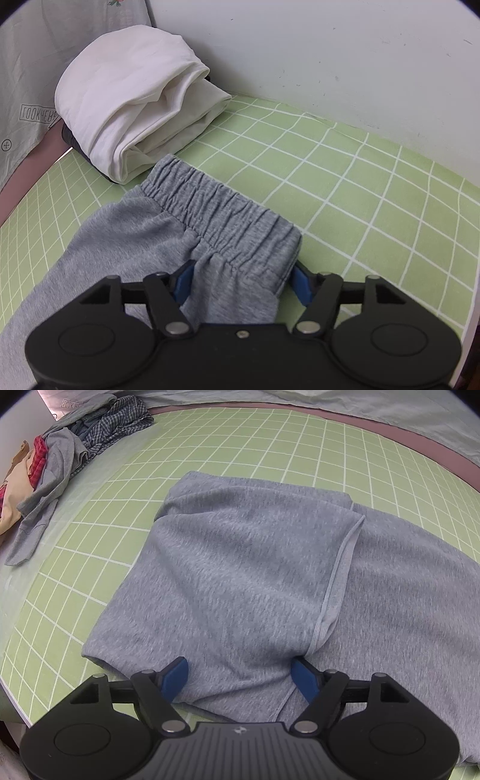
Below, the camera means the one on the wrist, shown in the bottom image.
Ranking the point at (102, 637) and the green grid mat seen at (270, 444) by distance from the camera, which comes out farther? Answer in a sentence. Checking the point at (102, 637) against the green grid mat seen at (270, 444), the farther from the camera turns out to be the green grid mat seen at (270, 444).
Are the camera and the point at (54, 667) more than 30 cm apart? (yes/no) no
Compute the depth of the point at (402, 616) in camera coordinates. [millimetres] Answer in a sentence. Looking through the camera, the point at (402, 616) is about 157 mm away.
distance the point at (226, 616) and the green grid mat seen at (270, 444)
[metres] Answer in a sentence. The Euclidean distance from the point at (226, 616) to the green grid mat seen at (270, 444) measures 0.294 m.
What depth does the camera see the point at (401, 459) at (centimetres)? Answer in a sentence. The point at (401, 459) appears at a camera distance of 26.1 cm.
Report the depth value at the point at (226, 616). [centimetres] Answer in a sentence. The point at (226, 616) has a depth from the camera of 15.6 cm.
